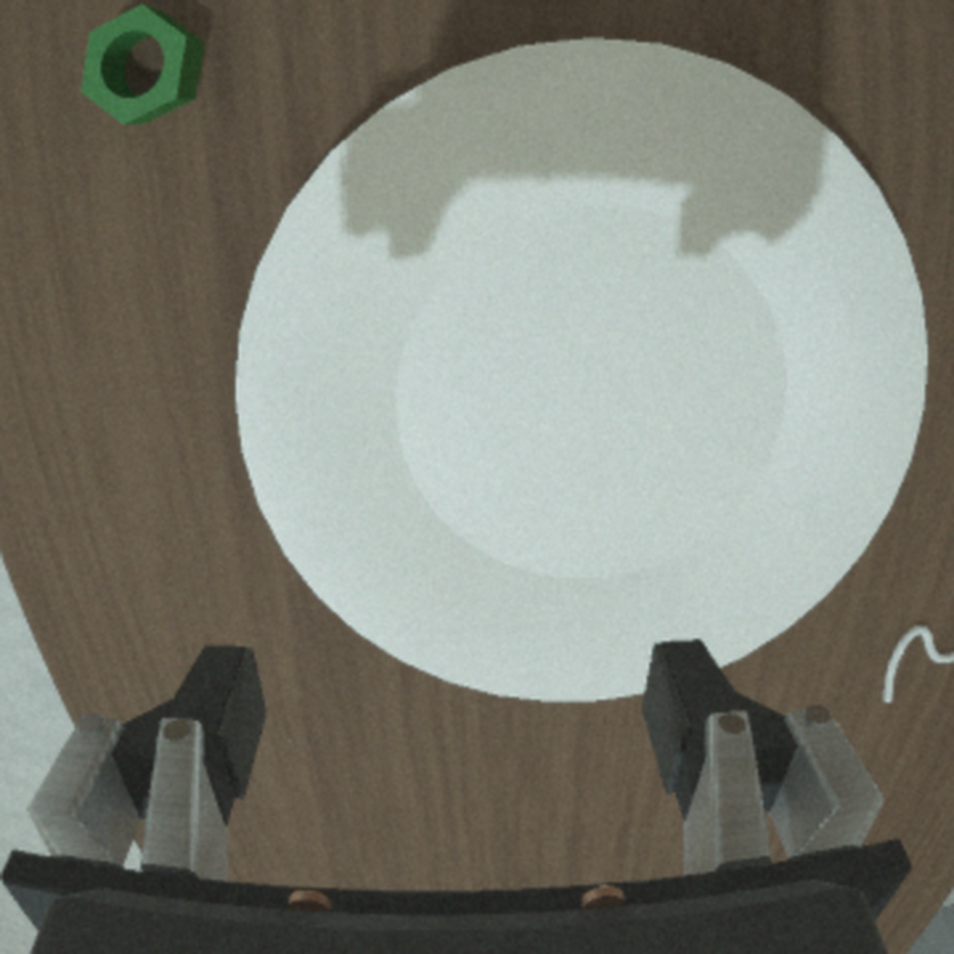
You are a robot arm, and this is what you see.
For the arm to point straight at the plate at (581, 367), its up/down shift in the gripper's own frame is 19 mm up.
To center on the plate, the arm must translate right.
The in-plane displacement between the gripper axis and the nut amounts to 102 mm to the left and 123 mm up.
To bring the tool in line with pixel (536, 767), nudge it right.
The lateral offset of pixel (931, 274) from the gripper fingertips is 169 mm to the right.
